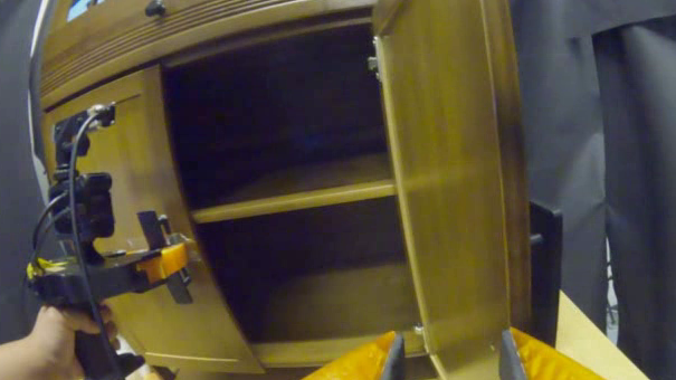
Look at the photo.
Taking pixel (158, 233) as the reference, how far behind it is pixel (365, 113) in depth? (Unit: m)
0.187 m
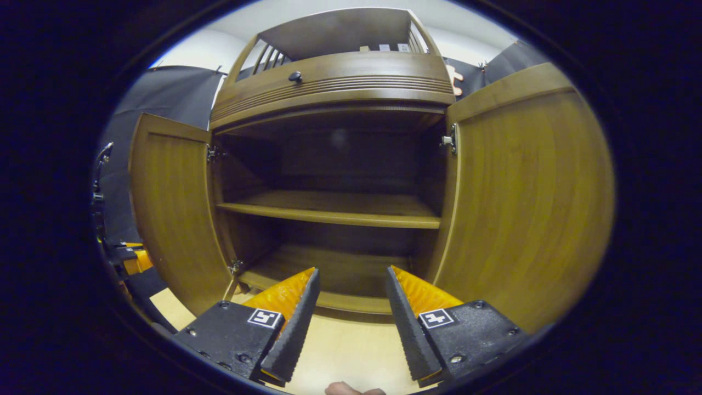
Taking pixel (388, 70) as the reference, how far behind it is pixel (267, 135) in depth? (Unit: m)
0.253 m
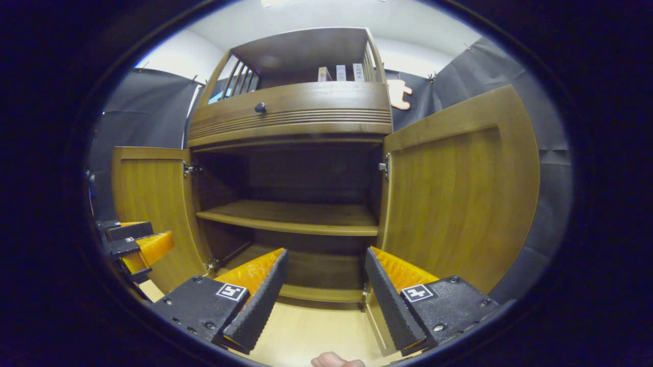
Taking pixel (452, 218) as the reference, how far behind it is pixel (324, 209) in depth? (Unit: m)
0.358 m
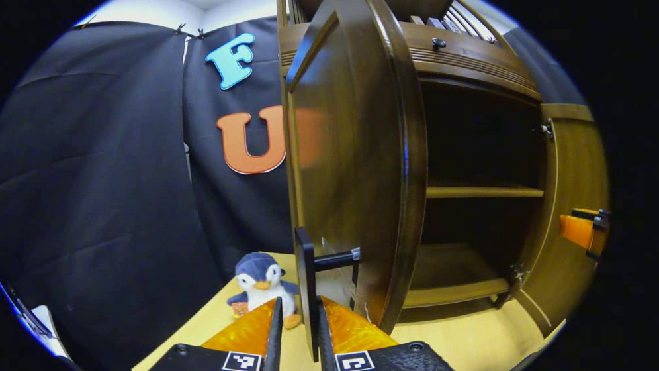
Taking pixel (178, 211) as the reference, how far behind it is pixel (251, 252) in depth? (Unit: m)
0.174 m
